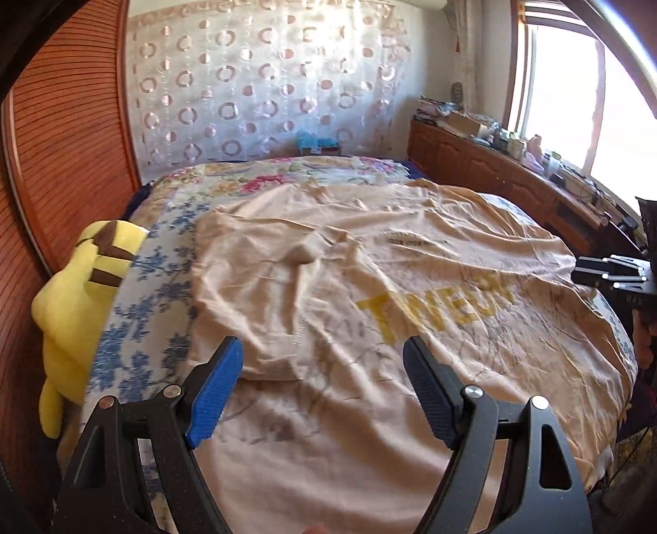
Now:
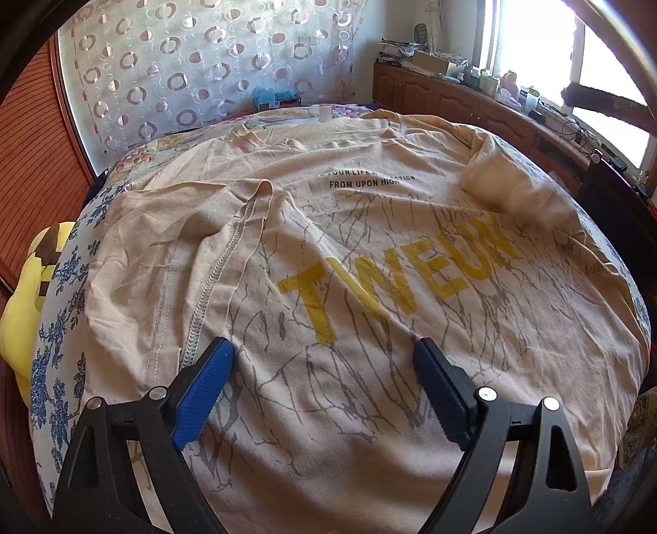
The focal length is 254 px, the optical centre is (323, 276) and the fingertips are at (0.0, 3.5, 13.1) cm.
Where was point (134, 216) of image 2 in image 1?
[237, 236]
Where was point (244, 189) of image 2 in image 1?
[329, 234]
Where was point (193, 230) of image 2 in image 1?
[294, 257]
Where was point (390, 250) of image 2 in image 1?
[428, 291]
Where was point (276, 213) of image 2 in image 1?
[352, 256]
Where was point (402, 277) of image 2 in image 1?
[436, 309]
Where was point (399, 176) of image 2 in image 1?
[436, 240]
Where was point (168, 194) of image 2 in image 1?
[264, 224]
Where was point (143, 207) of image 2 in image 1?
[244, 230]
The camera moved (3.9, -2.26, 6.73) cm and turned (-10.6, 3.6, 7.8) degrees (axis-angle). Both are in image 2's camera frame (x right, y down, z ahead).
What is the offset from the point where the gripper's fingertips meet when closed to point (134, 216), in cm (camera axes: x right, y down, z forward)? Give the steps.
Same point in image 1: (237, 236)
Lens distortion: too large to triangulate
Depth by eye: about 15.6 cm
Right of the camera: about -15.1 cm
Down from the camera: about -4.8 cm
From the fingertips = (right, down, depth) - fingertips = (-15.1, -4.8, 15.6) - (0.0, 3.5, 13.1) = (-15.1, -8.3, 2.5) cm
Between the fingers? no
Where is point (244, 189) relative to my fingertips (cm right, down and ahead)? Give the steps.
Same point in image 1: (329, 234)
Lens distortion: too large to triangulate
Depth by eye: about 17.4 cm
Right of the camera: about -5.9 cm
Down from the camera: about -6.4 cm
From the fingertips = (right, down, depth) - fingertips = (-5.9, -6.4, 17.4) - (0.0, 3.5, 13.1) = (-5.9, -9.9, 4.3) cm
Between the fingers? no
